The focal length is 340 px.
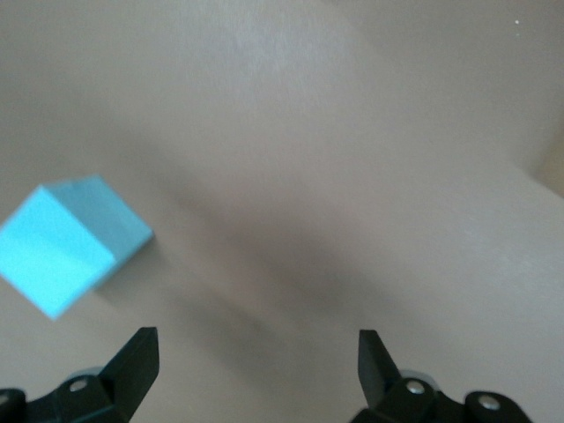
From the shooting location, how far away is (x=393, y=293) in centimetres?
27.8

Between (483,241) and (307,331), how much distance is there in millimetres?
160

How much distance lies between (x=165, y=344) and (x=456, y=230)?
0.255 m

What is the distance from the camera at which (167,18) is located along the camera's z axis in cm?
23.0

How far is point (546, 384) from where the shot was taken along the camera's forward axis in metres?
0.301

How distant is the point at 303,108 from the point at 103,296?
217 mm

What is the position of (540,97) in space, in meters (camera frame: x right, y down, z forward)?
(0.186, -0.084, 0.245)

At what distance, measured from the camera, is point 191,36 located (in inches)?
9.17

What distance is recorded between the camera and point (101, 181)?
0.816 feet

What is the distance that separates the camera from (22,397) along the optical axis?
0.105m

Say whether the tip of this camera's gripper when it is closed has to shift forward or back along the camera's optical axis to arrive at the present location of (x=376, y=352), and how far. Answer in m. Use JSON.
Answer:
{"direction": "back", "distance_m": 0.037}

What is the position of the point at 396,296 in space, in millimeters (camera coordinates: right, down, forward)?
(92, 69, 279)

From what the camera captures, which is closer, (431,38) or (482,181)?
(431,38)

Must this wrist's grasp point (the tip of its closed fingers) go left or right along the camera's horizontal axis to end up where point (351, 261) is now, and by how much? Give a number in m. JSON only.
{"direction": "right", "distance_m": 0.064}

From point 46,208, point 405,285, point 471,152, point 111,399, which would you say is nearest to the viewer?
point 111,399

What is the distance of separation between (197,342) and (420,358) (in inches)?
7.53

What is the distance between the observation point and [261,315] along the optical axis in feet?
0.920

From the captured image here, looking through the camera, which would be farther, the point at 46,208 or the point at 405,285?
the point at 405,285

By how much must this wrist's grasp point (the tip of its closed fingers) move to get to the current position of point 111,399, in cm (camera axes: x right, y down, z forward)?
(-4.5, 0.1, -5.4)

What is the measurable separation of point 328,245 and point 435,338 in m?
0.127

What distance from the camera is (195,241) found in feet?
0.871

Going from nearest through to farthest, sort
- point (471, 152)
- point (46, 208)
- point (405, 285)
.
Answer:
point (46, 208) < point (471, 152) < point (405, 285)

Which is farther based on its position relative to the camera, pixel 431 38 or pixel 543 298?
pixel 543 298

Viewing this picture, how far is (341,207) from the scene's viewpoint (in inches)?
10.29

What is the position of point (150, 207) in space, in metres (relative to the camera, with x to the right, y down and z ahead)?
(-0.102, -0.004, 0.259)

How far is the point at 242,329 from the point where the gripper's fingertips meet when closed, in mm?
127
